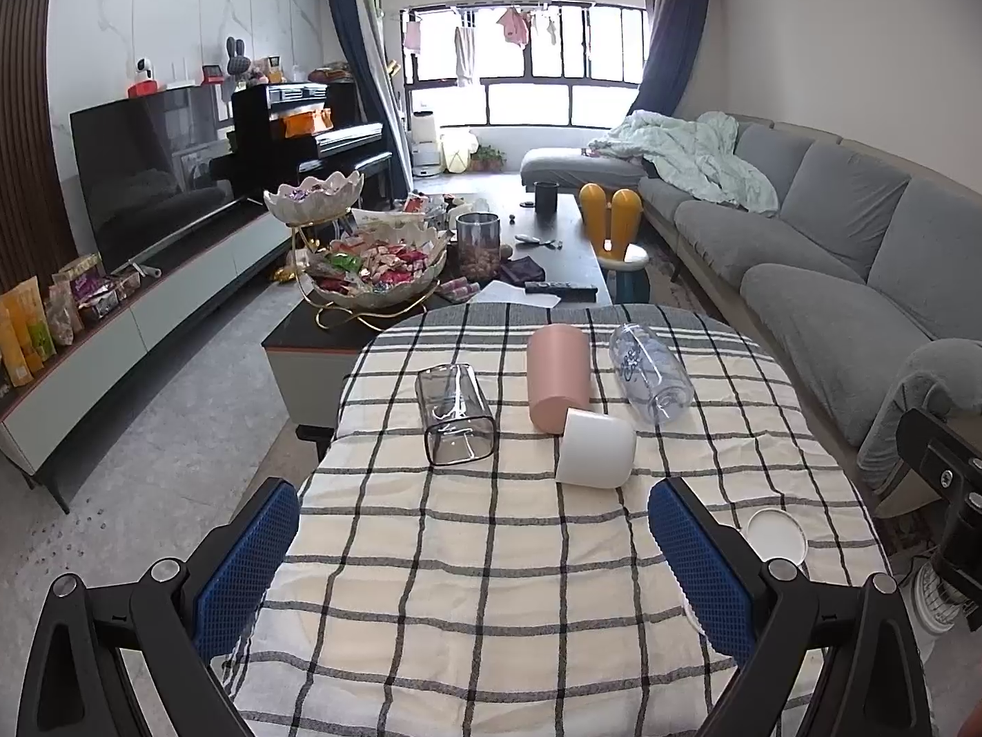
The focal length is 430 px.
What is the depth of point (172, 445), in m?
1.096
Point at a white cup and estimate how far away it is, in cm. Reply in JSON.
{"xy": [599, 445], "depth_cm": 34.0}
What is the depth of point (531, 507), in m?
0.358
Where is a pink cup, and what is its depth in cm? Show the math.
Pixel: (556, 348)
Endpoints: (527, 378), (589, 378)
Span in the image = 589 − 527 = 62 px
Actual span ≈ 6.5 cm
Depth = focal length × actual span ÷ span in the image = 430 × 6.5 ÷ 62 = 45.1 cm
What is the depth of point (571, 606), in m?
0.274
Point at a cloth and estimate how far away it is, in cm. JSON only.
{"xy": [484, 622], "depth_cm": 26.9}
